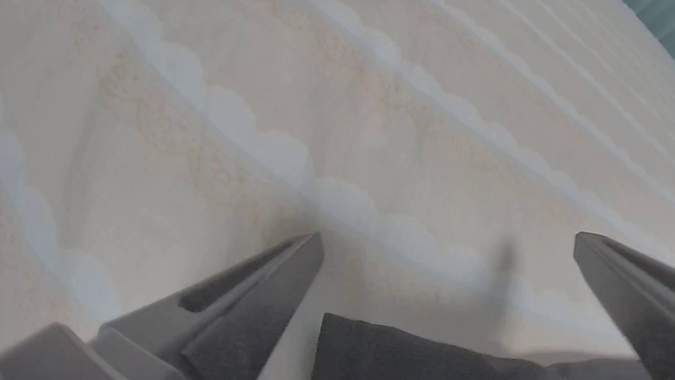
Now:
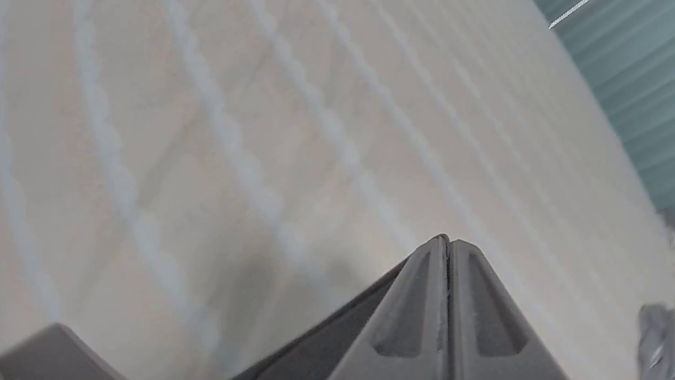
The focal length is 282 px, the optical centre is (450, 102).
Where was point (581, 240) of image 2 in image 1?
[653, 107]
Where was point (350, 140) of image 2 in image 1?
[375, 31]
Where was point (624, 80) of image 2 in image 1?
out of view
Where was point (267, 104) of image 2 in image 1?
[232, 12]
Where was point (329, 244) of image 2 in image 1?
[406, 187]
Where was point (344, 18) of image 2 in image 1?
out of view
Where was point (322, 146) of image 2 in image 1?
[338, 46]
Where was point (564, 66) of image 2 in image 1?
out of view
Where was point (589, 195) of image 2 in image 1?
[638, 61]
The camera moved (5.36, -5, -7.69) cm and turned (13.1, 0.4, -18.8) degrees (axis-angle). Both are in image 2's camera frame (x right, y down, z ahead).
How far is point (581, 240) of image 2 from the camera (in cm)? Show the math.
In image 1: (653, 107)
Lens distortion: too large to triangulate
Depth by eye ≈ 45.4 cm
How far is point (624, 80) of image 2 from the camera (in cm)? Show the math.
In image 1: out of view, so can't triangulate
Depth by eye ≈ 138.3 cm
